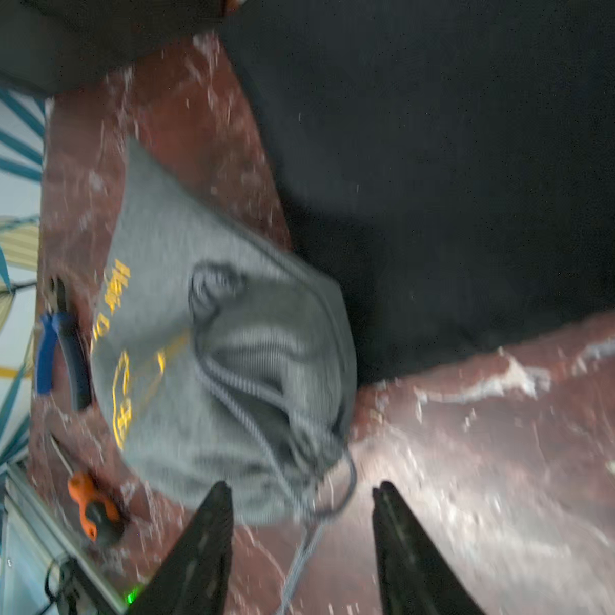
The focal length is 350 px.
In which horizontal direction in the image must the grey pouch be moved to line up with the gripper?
Right

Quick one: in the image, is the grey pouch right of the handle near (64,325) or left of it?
Right

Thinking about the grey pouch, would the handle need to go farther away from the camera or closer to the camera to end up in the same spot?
Closer

